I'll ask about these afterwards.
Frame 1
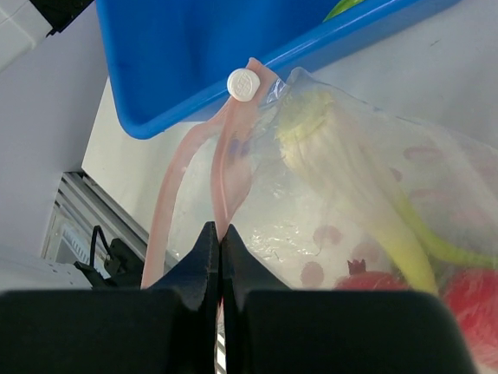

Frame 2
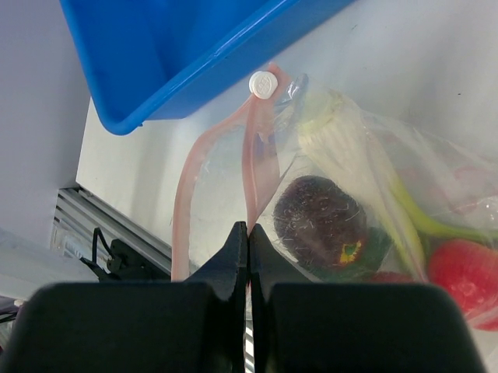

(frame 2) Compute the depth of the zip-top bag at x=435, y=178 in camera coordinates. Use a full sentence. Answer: The camera sees the zip-top bag at x=435, y=178 at a depth of 31.9 centimeters.
